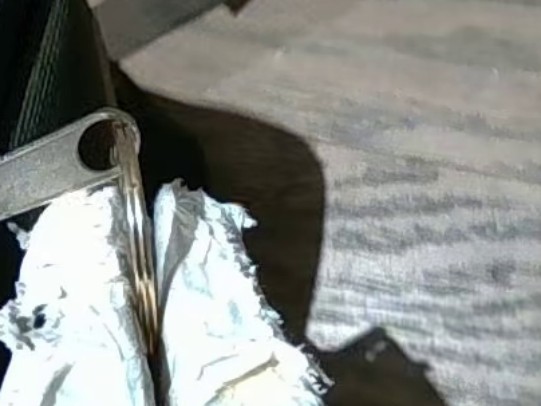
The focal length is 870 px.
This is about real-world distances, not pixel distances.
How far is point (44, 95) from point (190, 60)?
16.0 cm

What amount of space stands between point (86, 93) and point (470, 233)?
0.15 m

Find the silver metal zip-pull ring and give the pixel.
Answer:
(142, 235)

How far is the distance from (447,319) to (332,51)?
9.1 cm

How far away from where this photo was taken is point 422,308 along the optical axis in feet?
0.86

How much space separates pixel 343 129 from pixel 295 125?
0.049ft

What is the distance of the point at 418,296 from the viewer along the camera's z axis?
0.862ft

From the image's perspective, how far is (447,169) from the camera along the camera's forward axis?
27.2 centimetres

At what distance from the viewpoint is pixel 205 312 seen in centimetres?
9.3

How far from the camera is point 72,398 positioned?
8.2 cm

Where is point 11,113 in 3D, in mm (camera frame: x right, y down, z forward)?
(-41, -14, 133)

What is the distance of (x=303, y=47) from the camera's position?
0.953ft

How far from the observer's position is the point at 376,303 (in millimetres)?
264

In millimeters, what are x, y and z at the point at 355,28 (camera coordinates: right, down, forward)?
(24, -54, 289)

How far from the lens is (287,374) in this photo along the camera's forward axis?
8.9 cm
